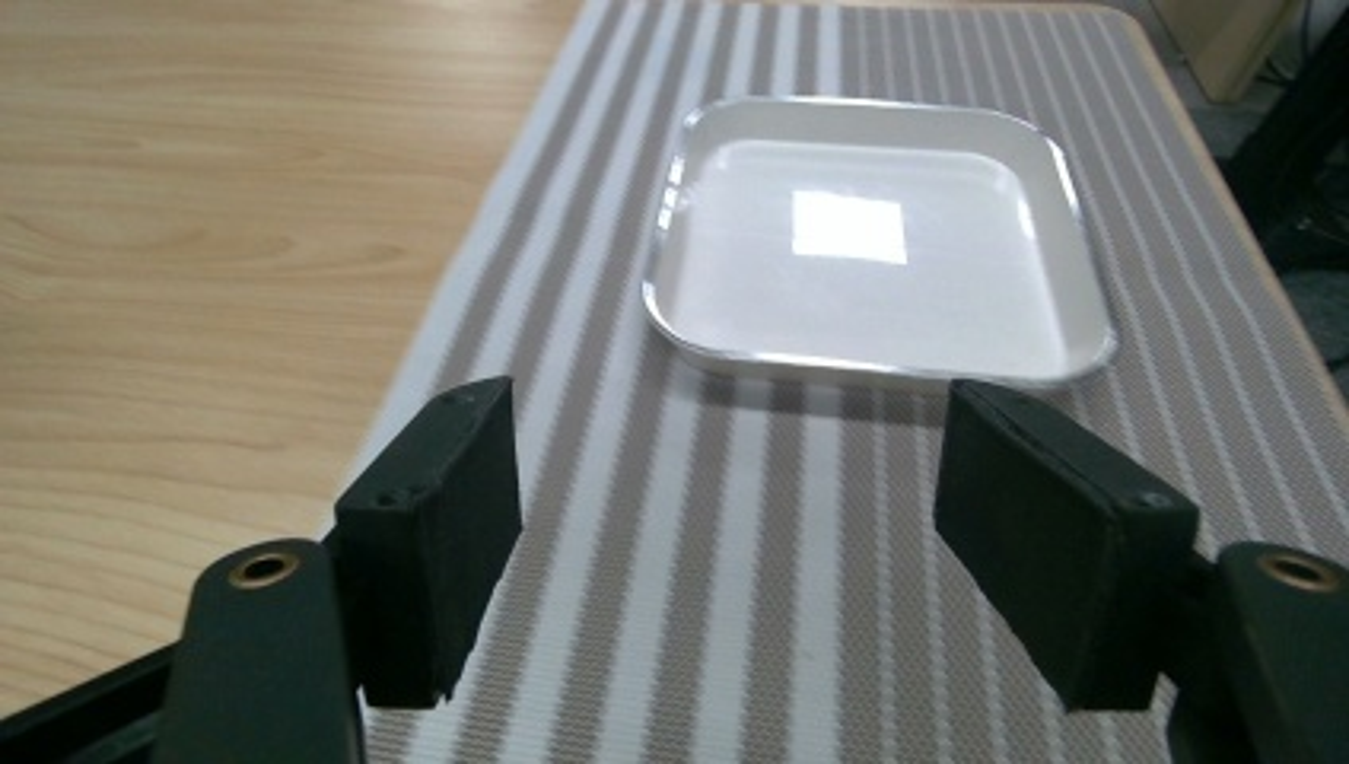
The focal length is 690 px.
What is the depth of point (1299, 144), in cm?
111.6
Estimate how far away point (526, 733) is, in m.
0.168
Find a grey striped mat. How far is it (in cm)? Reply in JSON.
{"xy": [749, 526], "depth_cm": 19.9}
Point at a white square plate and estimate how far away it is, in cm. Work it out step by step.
Location: (882, 240)
Opposite edges: (660, 230), (1092, 257)
Size in pixels = √((1092 - 660)² + (257 - 230)²) = 433 px
Actual size ≈ 15.6 cm
Distance from the camera = focal length × actual size / size in pixels = 690 × 15.6 / 433 = 24.9 cm
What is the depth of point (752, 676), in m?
0.174
